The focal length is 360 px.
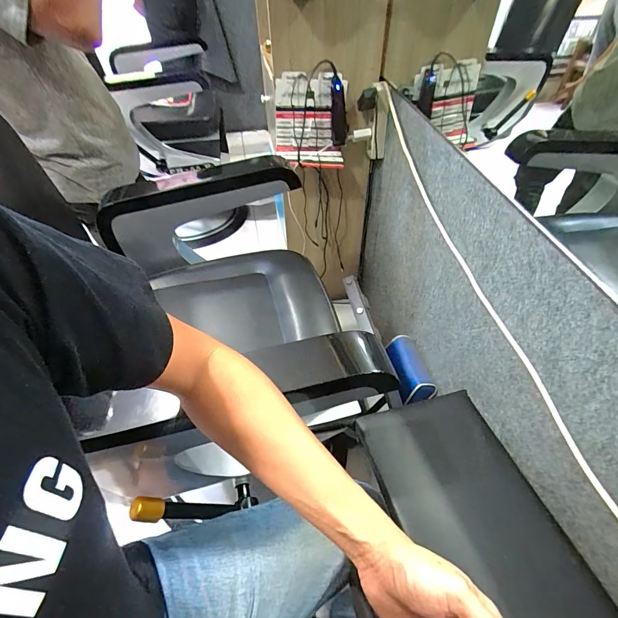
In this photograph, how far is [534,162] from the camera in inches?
37.74

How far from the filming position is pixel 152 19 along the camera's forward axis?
76.84 inches

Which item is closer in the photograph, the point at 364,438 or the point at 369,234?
the point at 364,438

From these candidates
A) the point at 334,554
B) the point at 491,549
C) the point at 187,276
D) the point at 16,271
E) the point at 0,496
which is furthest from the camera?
the point at 187,276

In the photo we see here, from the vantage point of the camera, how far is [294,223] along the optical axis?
1174 mm

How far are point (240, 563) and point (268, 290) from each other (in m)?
0.520

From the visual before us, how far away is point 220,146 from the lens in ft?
5.206

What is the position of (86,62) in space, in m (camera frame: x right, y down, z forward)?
(-0.468, -0.519, 0.768)

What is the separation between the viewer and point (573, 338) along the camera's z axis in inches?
20.30

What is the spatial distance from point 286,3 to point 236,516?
108.5 centimetres

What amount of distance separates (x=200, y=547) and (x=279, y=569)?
0.115 meters

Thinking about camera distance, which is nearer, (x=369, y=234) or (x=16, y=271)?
(x=16, y=271)

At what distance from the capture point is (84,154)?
83.8 cm

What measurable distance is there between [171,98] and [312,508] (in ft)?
5.277

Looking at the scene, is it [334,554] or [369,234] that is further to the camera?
[369,234]

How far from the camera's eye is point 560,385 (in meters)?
0.553

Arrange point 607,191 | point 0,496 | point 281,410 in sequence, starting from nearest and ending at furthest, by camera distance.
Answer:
point 0,496, point 281,410, point 607,191

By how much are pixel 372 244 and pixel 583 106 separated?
0.764 meters

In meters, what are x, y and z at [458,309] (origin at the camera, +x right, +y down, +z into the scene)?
(0.337, 0.002, 0.820)

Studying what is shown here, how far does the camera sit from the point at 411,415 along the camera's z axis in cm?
61.4

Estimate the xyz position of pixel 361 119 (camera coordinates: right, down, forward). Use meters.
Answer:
(0.148, -0.533, 1.025)

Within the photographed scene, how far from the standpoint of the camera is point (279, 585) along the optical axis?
1.627 ft

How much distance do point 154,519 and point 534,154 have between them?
3.741 feet
